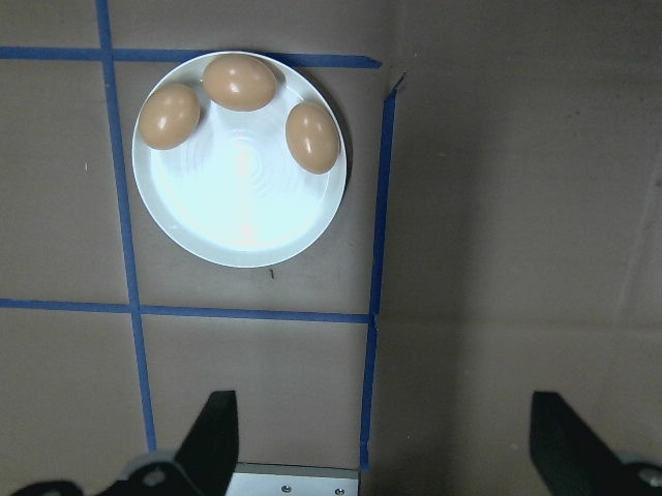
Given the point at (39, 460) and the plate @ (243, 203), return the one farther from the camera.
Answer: the point at (39, 460)
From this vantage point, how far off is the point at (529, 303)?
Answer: 45.8 centimeters
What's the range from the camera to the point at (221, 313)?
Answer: 47.3 centimeters
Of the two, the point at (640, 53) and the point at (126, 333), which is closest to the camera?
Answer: the point at (640, 53)
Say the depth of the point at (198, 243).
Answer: 43.9 centimeters
